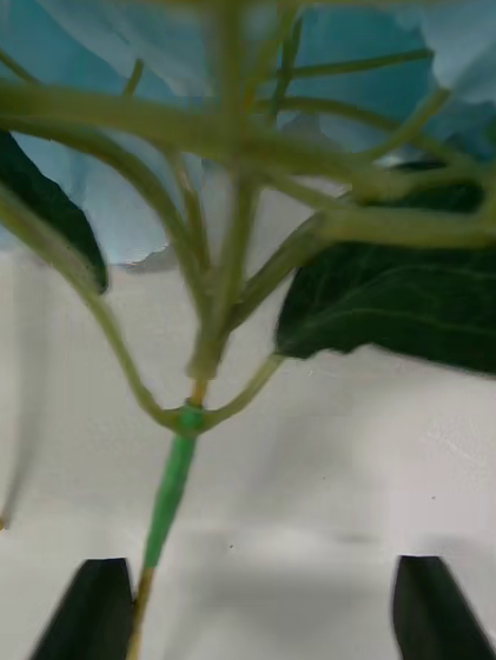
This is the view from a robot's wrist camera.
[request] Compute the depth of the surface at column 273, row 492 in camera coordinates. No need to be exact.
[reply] around 11 centimeters
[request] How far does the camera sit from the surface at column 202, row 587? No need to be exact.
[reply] around 13 centimeters
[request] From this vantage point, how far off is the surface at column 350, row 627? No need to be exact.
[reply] around 12 centimeters
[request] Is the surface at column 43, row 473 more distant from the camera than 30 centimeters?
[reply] no
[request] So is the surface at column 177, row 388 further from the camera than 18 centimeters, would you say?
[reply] no
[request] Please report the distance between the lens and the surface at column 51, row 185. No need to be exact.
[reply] around 10 centimeters
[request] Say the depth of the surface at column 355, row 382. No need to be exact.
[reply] around 10 centimeters
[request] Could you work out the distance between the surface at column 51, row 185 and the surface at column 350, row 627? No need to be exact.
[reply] around 13 centimeters
